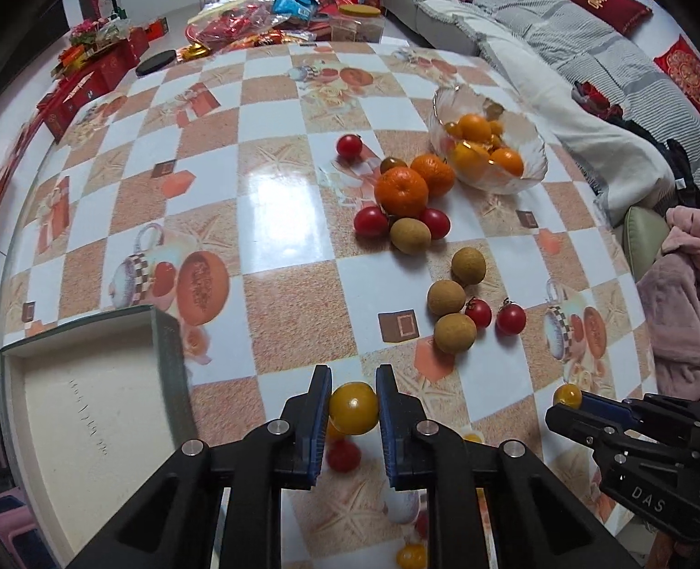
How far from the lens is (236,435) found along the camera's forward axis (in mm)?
142

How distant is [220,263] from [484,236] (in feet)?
0.670

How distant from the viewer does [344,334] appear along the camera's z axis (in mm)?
172

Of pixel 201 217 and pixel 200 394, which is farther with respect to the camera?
pixel 201 217

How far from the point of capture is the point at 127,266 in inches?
6.63

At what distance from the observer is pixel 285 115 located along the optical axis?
0.782 feet

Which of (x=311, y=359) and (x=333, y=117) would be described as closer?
(x=311, y=359)

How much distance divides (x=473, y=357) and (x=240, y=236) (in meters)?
0.183

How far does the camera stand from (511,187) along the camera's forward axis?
0.200 meters

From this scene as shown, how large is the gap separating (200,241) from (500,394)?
241 millimetres

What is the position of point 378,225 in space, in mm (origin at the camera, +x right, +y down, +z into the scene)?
(19, -39, 185)

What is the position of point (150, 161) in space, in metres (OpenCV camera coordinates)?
(-0.192, -0.122, 0.205)

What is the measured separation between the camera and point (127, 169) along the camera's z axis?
20.0cm

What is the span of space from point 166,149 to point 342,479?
1.026ft

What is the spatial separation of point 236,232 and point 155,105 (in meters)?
0.255

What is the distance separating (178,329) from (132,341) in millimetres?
39

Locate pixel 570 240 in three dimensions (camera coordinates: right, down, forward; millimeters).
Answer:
(233, -50, 231)

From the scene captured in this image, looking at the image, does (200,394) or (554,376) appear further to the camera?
(554,376)

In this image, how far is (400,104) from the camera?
26.7 centimetres

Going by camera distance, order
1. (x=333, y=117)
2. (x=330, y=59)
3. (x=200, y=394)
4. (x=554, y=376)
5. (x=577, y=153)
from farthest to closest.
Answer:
(x=577, y=153) → (x=330, y=59) → (x=333, y=117) → (x=554, y=376) → (x=200, y=394)

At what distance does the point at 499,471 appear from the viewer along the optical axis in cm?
5.7

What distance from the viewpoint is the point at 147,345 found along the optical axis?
0.148 meters

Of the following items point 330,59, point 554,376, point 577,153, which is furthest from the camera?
point 577,153
